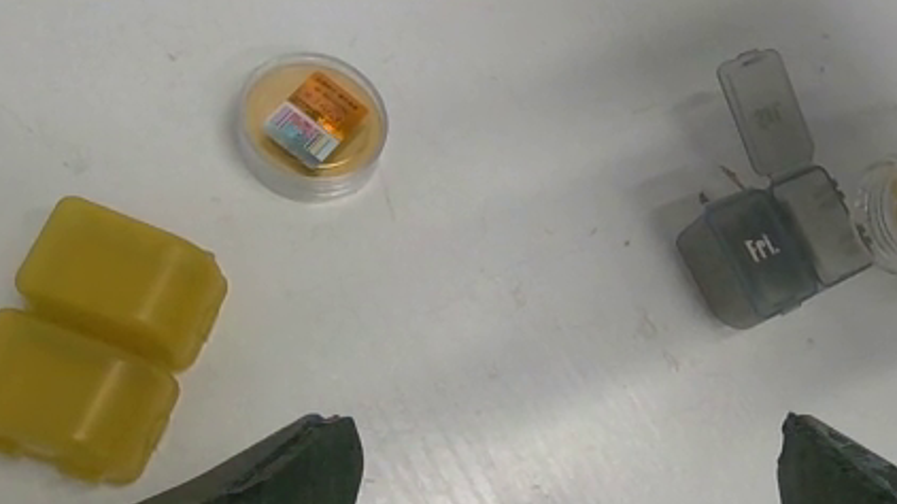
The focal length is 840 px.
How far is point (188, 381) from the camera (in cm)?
20.8
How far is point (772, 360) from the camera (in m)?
0.27
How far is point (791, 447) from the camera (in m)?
0.14
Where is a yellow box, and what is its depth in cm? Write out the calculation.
Position in the image: (43, 390)
Endpoints: (38, 459), (83, 337)
Span in pixels = √((83 - 38)² + (459 - 337)²) = 130 px
Actual span ≈ 2.8 cm
Distance from the camera = focal length × actual span / span in pixels = 840 × 2.8 / 130 = 18.1 cm
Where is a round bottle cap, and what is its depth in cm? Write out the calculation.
Position in the image: (313, 118)
Endpoints: (240, 104), (382, 151)
Span in pixels = √((382 - 240)² + (151 - 104)²) = 150 px
Actual span ≈ 3.9 cm
Distance from the camera = focal length × actual span / span in pixels = 840 × 3.9 / 150 = 21.8 cm
